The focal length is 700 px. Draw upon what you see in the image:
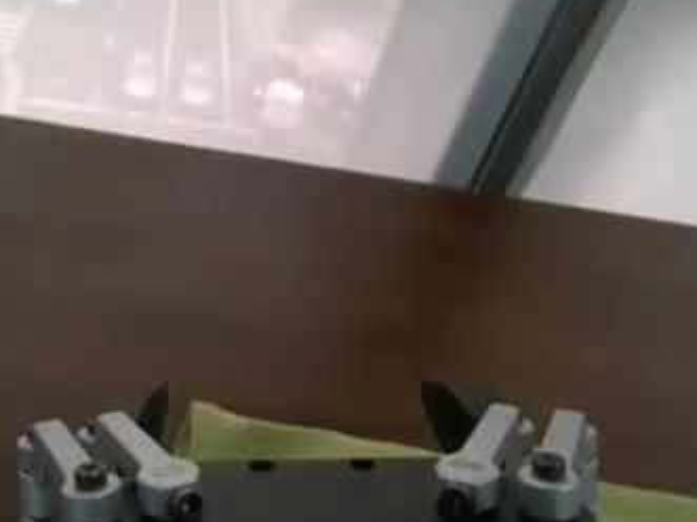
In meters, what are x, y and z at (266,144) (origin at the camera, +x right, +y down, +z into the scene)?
(-0.071, -0.099, 0.578)

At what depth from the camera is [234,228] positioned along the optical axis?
37.1 centimetres

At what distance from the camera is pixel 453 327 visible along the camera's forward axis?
0.36 m

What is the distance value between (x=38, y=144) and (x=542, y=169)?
17.60 inches

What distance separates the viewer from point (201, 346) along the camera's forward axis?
308 millimetres

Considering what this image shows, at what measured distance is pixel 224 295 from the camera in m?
0.34

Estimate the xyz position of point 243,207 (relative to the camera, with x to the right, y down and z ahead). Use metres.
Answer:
(-0.060, -0.030, 0.387)

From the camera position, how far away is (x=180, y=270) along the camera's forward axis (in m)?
0.34

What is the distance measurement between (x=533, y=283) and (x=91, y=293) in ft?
0.80

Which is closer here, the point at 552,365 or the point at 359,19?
the point at 552,365

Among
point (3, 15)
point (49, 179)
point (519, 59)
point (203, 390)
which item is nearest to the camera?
point (203, 390)

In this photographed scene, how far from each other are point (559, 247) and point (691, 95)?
0.28 m

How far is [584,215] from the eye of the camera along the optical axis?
47.8 cm

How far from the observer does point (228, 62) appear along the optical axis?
0.53 m

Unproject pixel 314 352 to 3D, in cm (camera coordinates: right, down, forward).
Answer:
(-1.7, 4.2, 32.5)

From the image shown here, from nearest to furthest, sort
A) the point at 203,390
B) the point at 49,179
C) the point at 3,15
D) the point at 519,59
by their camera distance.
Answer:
the point at 203,390 < the point at 49,179 < the point at 3,15 < the point at 519,59

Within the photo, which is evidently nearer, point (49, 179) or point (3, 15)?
point (49, 179)

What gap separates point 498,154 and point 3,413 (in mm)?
474

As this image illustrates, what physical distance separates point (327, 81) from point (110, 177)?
236 millimetres

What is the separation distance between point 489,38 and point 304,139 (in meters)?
0.17

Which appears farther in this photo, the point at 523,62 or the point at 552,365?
the point at 523,62

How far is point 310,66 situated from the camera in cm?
54.3

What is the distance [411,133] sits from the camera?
0.60 m
